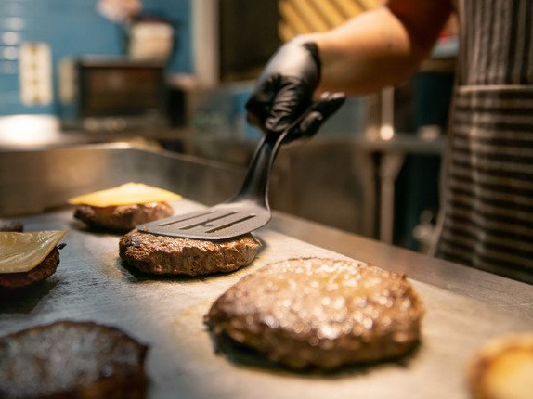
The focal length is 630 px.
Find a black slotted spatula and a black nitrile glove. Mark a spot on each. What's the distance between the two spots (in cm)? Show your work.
Black slotted spatula: at (239, 205), depth ~ 46.1 cm
Black nitrile glove: at (291, 92), depth ~ 50.3 cm
Gap across the image ~ 10.2 cm
Depth gap = 50.3 - 46.1 = 4.2 cm
Distance = sqrt(gap across the image**2 + depth gap**2) = sqrt(10.2**2 + 4.2**2) = 11.0 cm
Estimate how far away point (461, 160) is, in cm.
54.8
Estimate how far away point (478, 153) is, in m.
0.527
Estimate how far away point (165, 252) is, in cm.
39.4
